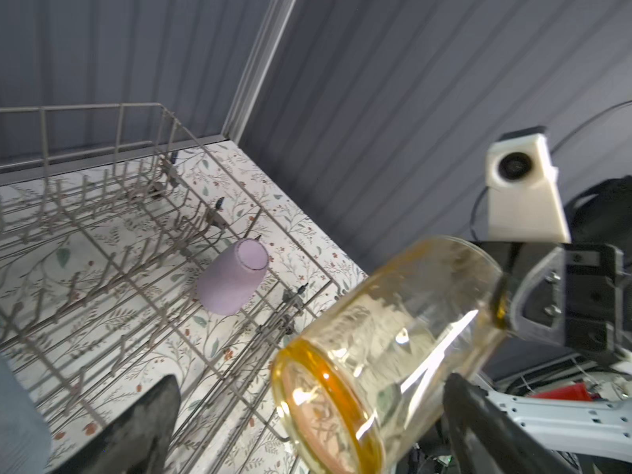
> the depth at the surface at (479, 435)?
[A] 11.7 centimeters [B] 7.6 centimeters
B
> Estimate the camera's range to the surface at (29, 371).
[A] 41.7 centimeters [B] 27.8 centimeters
B
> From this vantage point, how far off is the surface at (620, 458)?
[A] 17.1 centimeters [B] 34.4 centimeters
B
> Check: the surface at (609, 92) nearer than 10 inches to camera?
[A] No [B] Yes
A
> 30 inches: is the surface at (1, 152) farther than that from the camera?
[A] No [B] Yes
A
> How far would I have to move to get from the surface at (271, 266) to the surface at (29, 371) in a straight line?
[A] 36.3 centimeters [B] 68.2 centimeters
A
